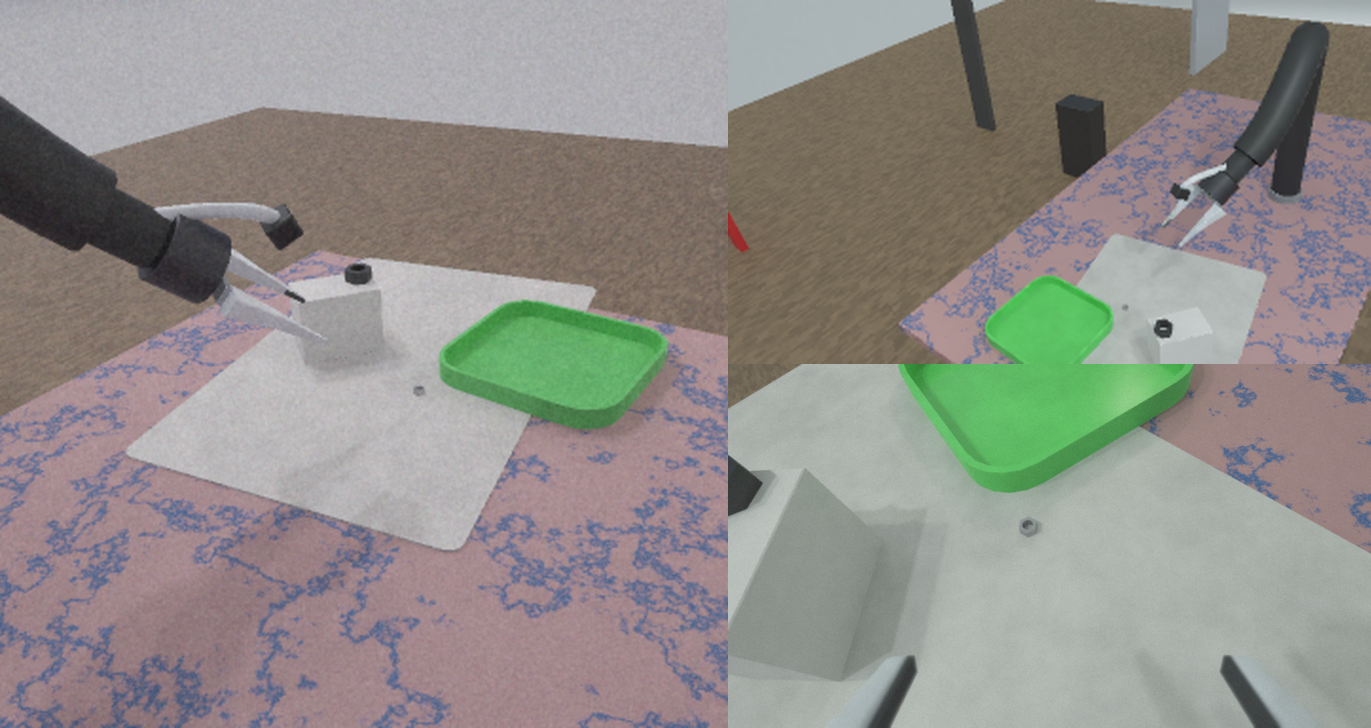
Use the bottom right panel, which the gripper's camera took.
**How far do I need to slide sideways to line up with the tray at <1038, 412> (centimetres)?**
left 1.6 centimetres

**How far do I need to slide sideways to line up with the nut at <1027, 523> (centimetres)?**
left 2.3 centimetres

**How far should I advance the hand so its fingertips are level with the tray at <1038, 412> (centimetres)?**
around 28.5 centimetres

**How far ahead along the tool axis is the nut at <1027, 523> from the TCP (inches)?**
around 7.6 inches

